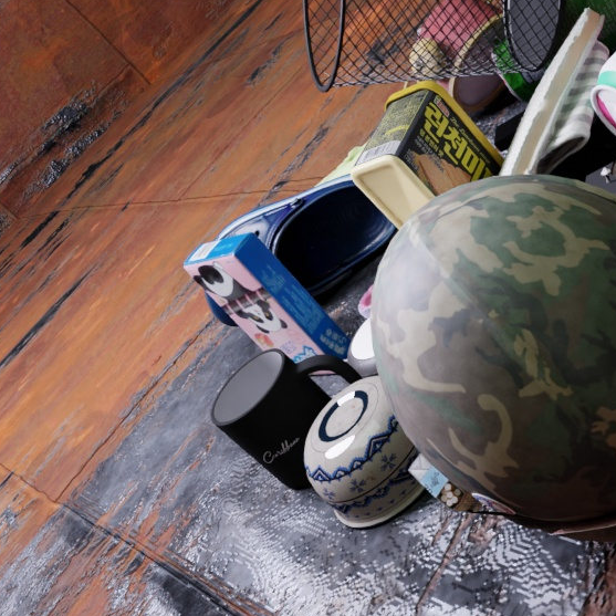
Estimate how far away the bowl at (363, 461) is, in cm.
75.3
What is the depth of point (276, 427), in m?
0.783
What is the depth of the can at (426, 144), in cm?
94.4
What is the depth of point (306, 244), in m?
1.007
